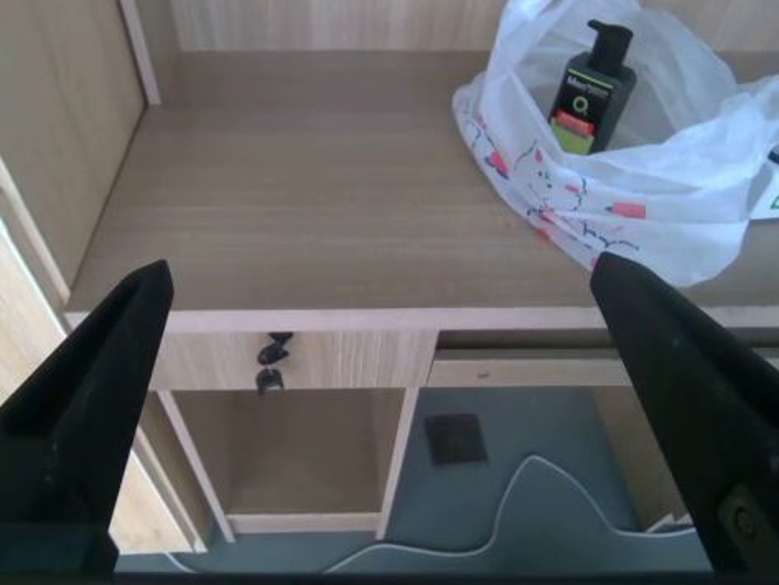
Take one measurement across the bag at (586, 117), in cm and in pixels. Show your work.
Real span ≈ 26.1 cm
Endpoints: (490, 63), (748, 208)
Span in the image = sqrt((748 - 490)^2 + (208 - 63)^2) = 296 px
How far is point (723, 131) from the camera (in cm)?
36.5
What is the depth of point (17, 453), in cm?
7.7
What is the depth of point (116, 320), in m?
0.104
